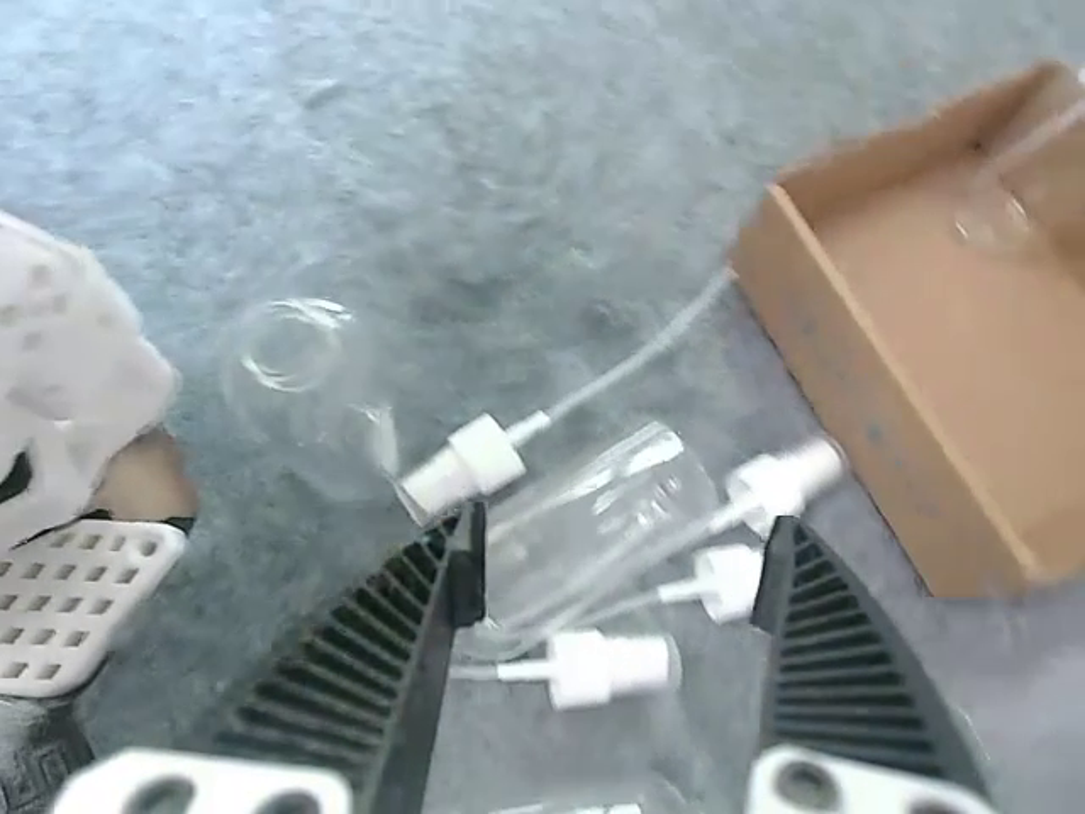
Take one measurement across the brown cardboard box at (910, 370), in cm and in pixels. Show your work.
True span: about 17.0 cm
Edges: (905, 125), (914, 563)
Span in the image = sqrt((914 - 905)^2 + (563 - 125)^2) = 438 px
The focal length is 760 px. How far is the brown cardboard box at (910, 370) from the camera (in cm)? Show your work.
Depth = focal length * true span / span in the image = 760 * 17.0 / 438 = 29.5 cm
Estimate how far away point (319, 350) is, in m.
0.288
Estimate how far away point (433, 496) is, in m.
0.262
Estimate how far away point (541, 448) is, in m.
0.286
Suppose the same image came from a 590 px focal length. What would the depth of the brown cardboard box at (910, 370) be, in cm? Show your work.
Depth = focal length * true span / span in the image = 590 * 17.0 / 438 = 22.9 cm
